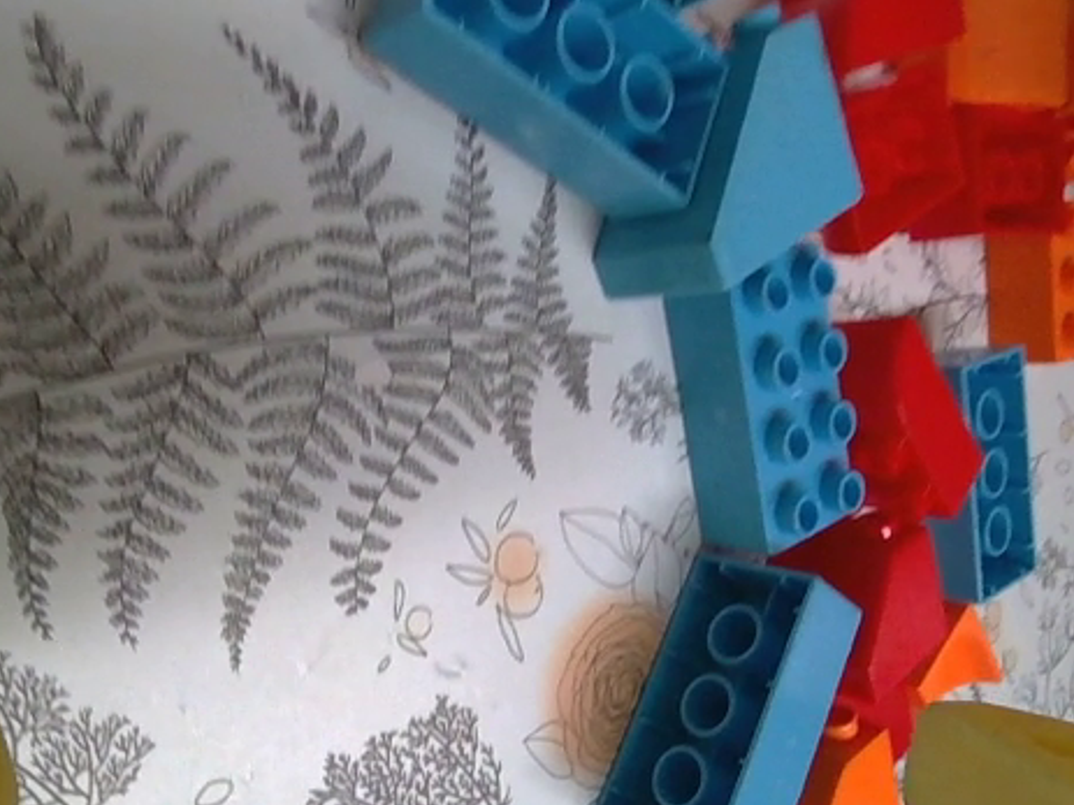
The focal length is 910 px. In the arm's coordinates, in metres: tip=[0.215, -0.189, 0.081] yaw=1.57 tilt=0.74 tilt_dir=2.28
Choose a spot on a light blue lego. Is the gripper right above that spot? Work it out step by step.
Light blue lego: pixel (704, 782)
Spot straight below the gripper: (231, 632)
Gap right in the picture: about 0.089 m
Gap up in the picture: about -0.039 m
Picture right, in the arm's axes = (cos(yaw), sin(yaw)) = (cos(1.57), sin(1.57)) = (0.001, 1.000)
Picture up, in the arm's axes = (-sin(yaw), cos(yaw)) = (-1.000, 0.001)
Move = gap right * picture right + gap up * picture up = 0.089 * (0.001, 1.000) + (-0.039) * (-1.000, 0.001) = (0.039, 0.089) m
New position = tip + move = (0.215, -0.189) + (0.039, 0.089) = (0.254, -0.100) m
Distance to move = sqrt(0.039^2 + 0.089^2) = 0.097 m
Lined up (within 0.02 m)? 0.097 >= 0.02, so no
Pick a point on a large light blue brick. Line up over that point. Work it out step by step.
Large light blue brick: pixel (987, 544)
Spot straight below the gripper: (231, 632)
Gap right in the picture: about 0.198 m
Gap up in the picture: about -0.001 m
Picture right, in the arm's axes = (cos(yaw), sin(yaw)) = (cos(1.57), sin(1.57)) = (0.001, 1.000)
Picture up, in the arm's axes = (-sin(yaw), cos(yaw)) = (-1.000, 0.001)
Move = gap right * picture right + gap up * picture up = 0.198 * (0.001, 1.000) + (-0.001) * (-1.000, 0.001) = (0.001, 0.198) m
New position = tip + move = (0.215, -0.189) + (0.001, 0.198) = (0.216, 0.009) m
Distance to move = sqrt(0.001^2 + 0.198^2) = 0.198 m
Lined up to begin with (within 0.02 m)? 0.198 >= 0.02, so no
